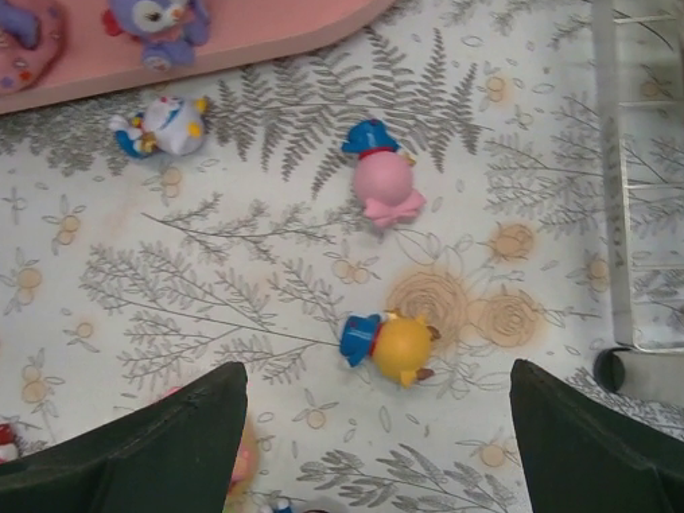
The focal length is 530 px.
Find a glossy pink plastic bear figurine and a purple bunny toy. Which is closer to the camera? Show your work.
Glossy pink plastic bear figurine: at (384, 171), depth ~ 24.8 cm
Purple bunny toy: at (162, 11), depth ~ 21.7 cm
Comparison: 21.7 < 24.8
Answer: purple bunny toy
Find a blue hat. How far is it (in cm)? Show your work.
Location: (360, 330)
Edges: (349, 364), (364, 317)
Apparent span = sqrt((364 - 349)**2 + (364 - 317)**2) = 49 px
Physical span ~ 2.3 cm
Distance from the camera = focal length * physical span / apparent span = 530 * 2.3 / 49 = 24.9 cm
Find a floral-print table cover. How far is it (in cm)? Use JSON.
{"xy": [111, 276], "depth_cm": 27.9}
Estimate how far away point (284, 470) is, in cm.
26.5
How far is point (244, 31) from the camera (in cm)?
25.6
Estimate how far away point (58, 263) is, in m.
0.282
